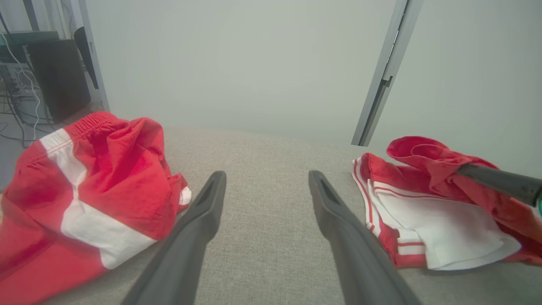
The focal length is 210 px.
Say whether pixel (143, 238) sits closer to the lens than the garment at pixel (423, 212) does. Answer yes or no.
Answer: Yes.
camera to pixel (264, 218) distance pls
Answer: Somewhere near 25.0 cm.
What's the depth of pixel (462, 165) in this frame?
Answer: Close to 22.3 cm.
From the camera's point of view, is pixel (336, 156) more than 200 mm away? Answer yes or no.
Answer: Yes.
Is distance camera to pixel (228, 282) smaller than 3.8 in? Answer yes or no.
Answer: No.
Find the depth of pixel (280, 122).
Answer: Maybe 76.1 cm.
